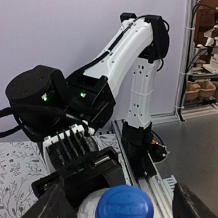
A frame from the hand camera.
Question: Alignment to the cap seen at (124, 206), two components please: lateral and vertical. A rough figure will do.
Answer: 3 mm to the right, 1 mm down

